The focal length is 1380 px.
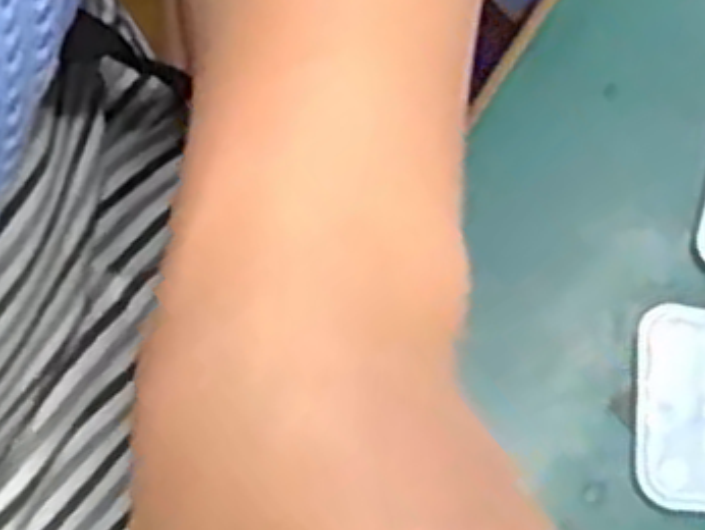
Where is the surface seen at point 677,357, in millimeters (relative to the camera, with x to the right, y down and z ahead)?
(69, 20, 300)

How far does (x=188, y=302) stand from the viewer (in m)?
0.209

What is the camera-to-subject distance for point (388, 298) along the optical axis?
21.2 centimetres

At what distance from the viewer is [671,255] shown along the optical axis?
0.308 meters

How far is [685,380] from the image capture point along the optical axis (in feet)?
0.978

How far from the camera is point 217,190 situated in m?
0.215

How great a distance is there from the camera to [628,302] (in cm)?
30.3

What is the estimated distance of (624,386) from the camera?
297mm

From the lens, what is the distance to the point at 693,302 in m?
0.303

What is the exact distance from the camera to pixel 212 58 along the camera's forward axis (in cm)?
23.3
